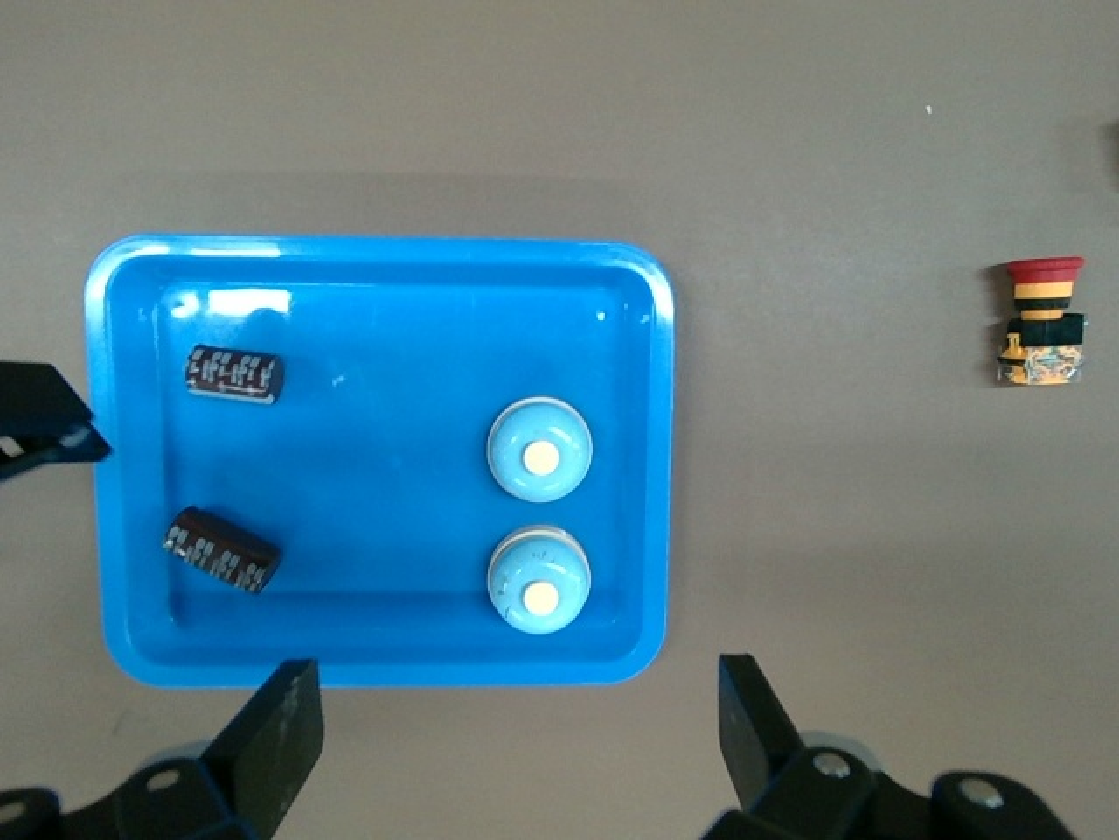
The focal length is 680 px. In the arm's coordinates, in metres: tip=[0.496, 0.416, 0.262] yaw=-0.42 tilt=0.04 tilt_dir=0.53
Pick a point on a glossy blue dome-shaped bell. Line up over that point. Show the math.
Glossy blue dome-shaped bell: at (537, 447)
Going straight down, the gripper lands at: (532, 493)
Gap right in the image ≈ 0.004 m
Gap up in the image ≈ 0.028 m
Image right, in the arm's axes = (cos(yaw), sin(yaw)) = (cos(-0.42), sin(-0.42)) = (0.913, -0.408)
Image up, in the arm's axes = (-sin(yaw), cos(yaw)) = (0.408, 0.913)
Move = gap right × image right + gap up × image up = 0.004 × (0.913, -0.408) + 0.028 × (0.408, 0.913) = (0.015, 0.024) m
New position = tip + move = (0.496, 0.416) + (0.015, 0.024) = (0.511, 0.440) m
Distance to move = √(0.015² + 0.024²) = 0.028 m
Already lined up (within 0.02 m)? 0.028 ≥ 0.02, so no
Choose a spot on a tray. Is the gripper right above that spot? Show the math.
Tray: at (406, 340)
Going straight down, the gripper lands at: (532, 493)
Gap right in the image ≈ -0.076 m
Gap up in the image ≈ 0.090 m
Image right, in the arm's axes = (cos(yaw), sin(yaw)) = (cos(-0.42), sin(-0.42)) = (0.913, -0.408)
Image up, in the arm's axes = (-sin(yaw), cos(yaw)) = (0.408, 0.913)
Move = gap right × image right + gap up × image up = -0.076 × (0.913, -0.408) + 0.090 × (0.408, 0.913) = (-0.033, 0.113) m
New position = tip + move = (0.496, 0.416) + (-0.033, 0.113) = (0.463, 0.529) m
Distance to move = √((-0.033)² + 0.113²) = 0.118 m
Lined up (within 0.02 m)? 0.118 ≥ 0.02, so no
